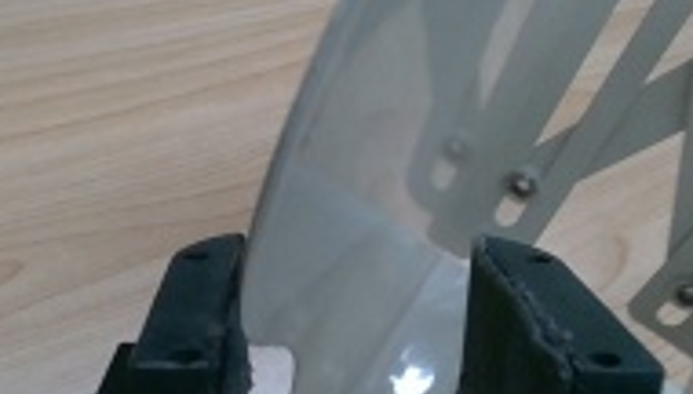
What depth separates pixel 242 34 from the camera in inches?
11.95

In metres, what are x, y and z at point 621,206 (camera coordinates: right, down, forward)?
(0.097, 0.004, 0.289)

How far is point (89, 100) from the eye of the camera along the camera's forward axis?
26.0 cm

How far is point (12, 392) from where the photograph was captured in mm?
187

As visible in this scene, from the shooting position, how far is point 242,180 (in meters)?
0.253

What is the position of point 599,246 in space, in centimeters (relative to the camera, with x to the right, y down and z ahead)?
(8.4, 1.7, 27.2)

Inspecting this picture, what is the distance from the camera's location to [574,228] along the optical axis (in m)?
0.275

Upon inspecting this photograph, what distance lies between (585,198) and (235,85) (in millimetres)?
130

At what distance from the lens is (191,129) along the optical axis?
262mm

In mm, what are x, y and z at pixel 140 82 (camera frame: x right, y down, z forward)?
(-71, -39, 272)

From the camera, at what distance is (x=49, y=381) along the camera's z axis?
0.191 meters

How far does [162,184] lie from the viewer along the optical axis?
0.244 m

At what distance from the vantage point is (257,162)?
10.24 inches
